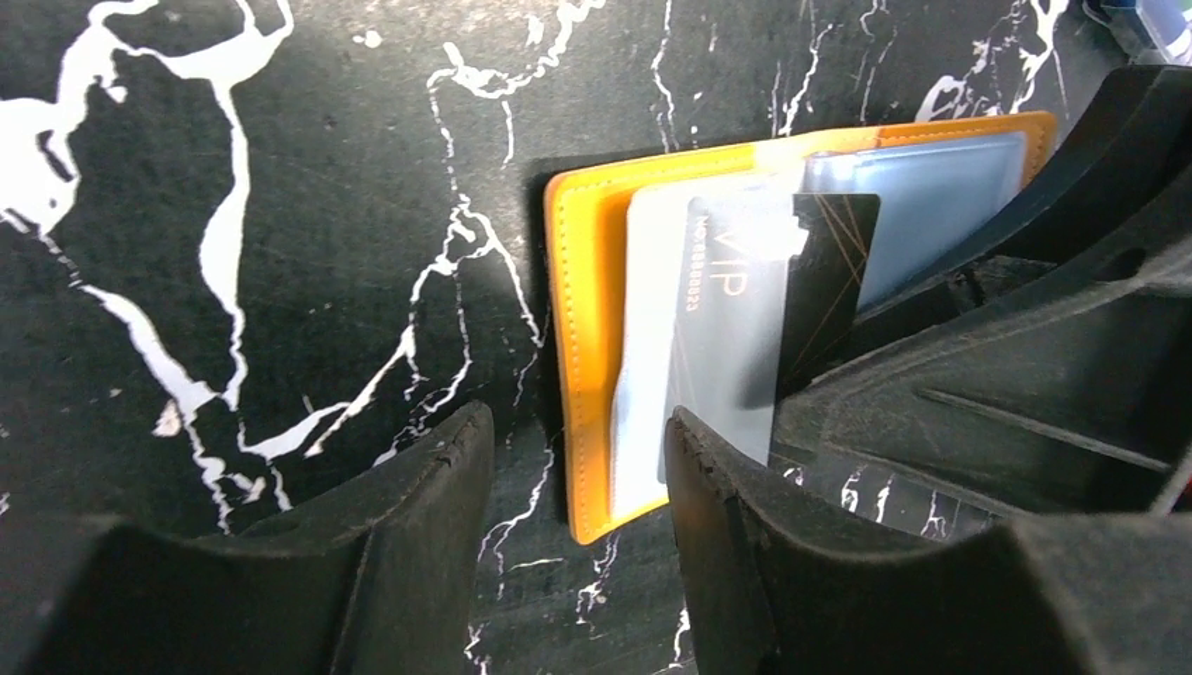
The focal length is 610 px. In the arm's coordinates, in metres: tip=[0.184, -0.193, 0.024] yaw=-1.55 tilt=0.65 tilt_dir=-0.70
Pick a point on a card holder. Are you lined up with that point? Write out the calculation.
Card holder: at (589, 193)
Going straight down, the gripper lands at: (566, 406)
Gap right in the picture: about 0.004 m
Gap up in the picture: about 0.053 m
Picture right, in the arm's axes = (cos(yaw), sin(yaw)) = (cos(-1.55), sin(-1.55)) = (0.021, -1.000)
Picture up, in the arm's axes = (-sin(yaw), cos(yaw)) = (1.000, 0.021)
Move = gap right * picture right + gap up * picture up = 0.004 * (0.021, -1.000) + 0.053 * (1.000, 0.021) = (0.053, -0.003) m
Goal = tip + move = (0.184, -0.193) + (0.053, -0.003) = (0.237, -0.196) m
Distance to move = sqrt(0.053^2 + (-0.003)^2) = 0.053 m
Lined up (within 0.02 m)? 0.053 >= 0.02, so no
